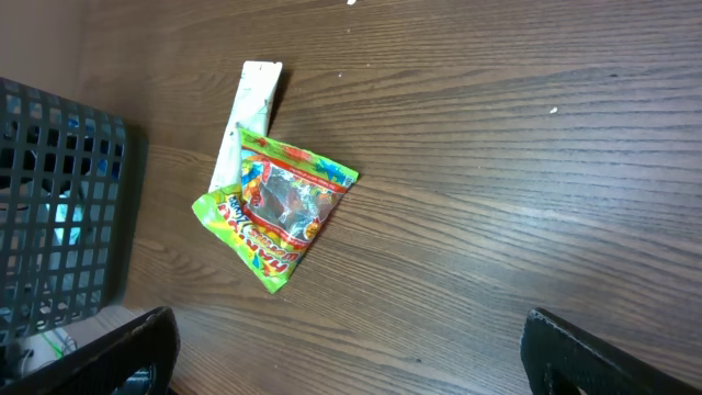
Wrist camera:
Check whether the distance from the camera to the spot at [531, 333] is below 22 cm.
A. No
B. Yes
B. Yes
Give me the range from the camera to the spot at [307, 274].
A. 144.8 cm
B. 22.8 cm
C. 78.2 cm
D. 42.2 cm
D. 42.2 cm
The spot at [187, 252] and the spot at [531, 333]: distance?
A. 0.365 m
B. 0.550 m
B. 0.550 m
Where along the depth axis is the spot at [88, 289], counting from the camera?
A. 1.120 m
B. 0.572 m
B. 0.572 m
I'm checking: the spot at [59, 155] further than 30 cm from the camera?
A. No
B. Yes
B. Yes
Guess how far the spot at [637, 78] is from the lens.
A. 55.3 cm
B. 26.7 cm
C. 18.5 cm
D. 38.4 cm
B. 26.7 cm
